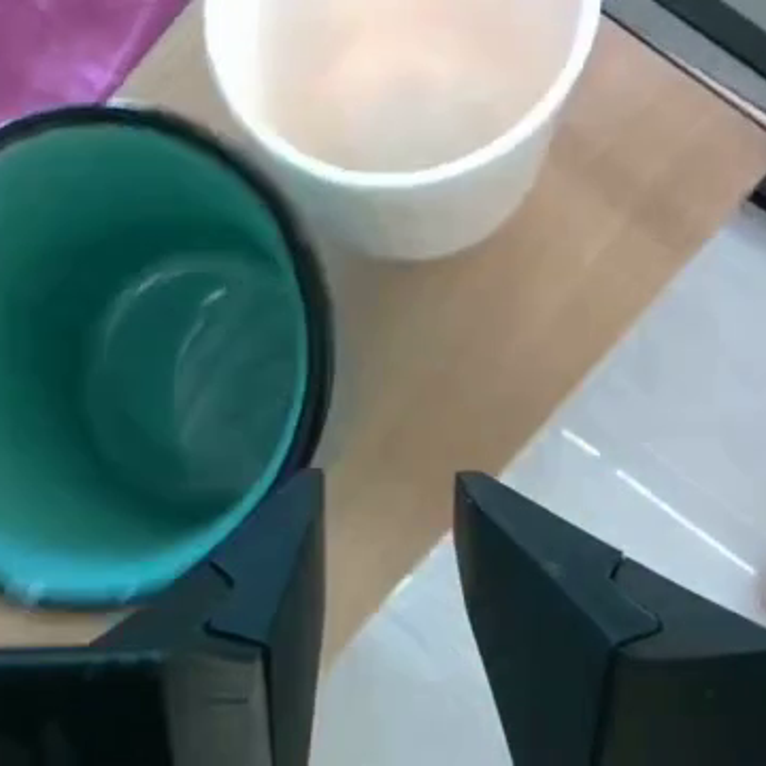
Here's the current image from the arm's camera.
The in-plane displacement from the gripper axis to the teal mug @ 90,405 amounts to 9.3 cm left and 2.9 cm down.
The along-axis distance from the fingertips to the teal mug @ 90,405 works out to 11.2 cm.
